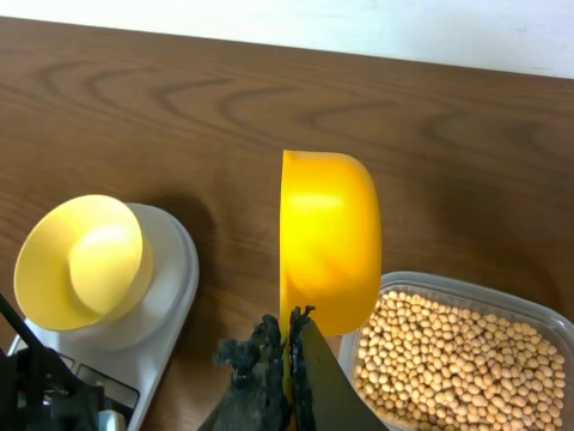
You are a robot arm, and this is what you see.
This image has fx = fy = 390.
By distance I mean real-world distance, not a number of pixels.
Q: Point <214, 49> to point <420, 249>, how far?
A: I get 36.7 centimetres.
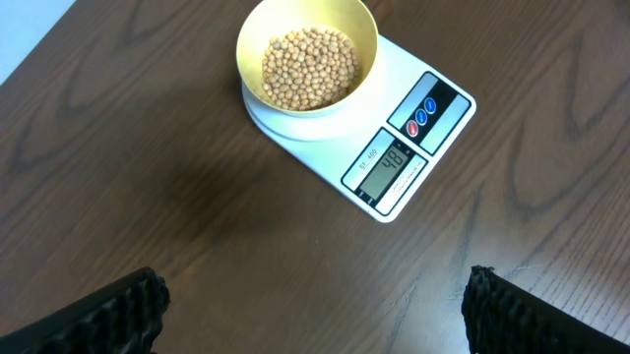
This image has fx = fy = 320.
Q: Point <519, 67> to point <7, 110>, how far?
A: I get 58.8 centimetres.
